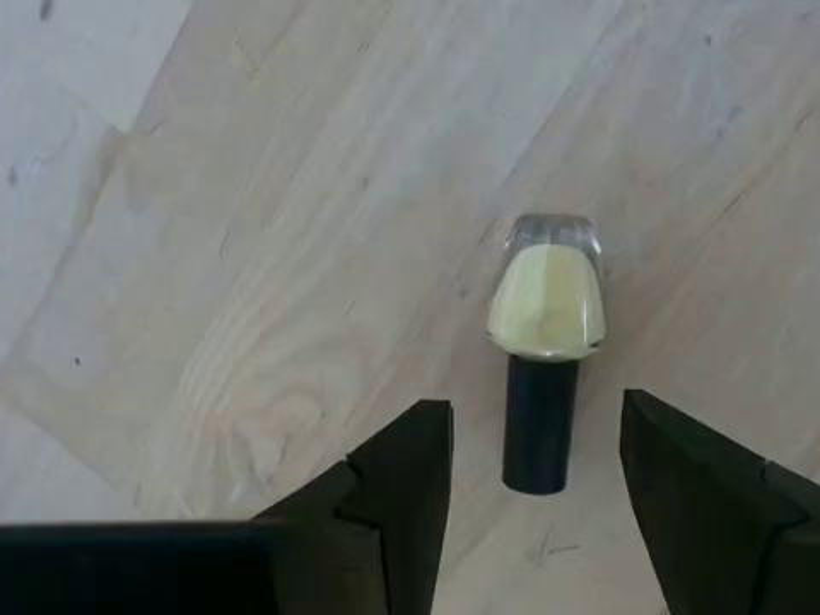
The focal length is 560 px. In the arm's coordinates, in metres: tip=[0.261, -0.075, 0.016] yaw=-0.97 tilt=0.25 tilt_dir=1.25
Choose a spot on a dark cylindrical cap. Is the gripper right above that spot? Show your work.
Dark cylindrical cap: pixel (538, 427)
Where the gripper would land: (538, 388)
Offset right in the image ≈ 0.000 m
Offset up in the image ≈ -0.009 m
Image right, in the arm's axes = (cos(yaw), sin(yaw)) = (cos(-0.97), sin(-0.97)) = (0.565, -0.825)
Image up, in the arm's axes = (-sin(yaw), cos(yaw)) = (0.825, 0.565)
Move = offset right × image right + offset up × image up = 0.000 × (0.565, -0.825) + (-0.009) × (0.825, 0.565) = (-0.007, -0.005) m
New position = tip + move = (0.261, -0.075) + (-0.007, -0.005) = (0.254, -0.080) m
Length of the move = √((-0.007)² + (-0.005)²) = 0.009 m
Lined up (within 0.02 m)? 0.009 < 0.02, so yes
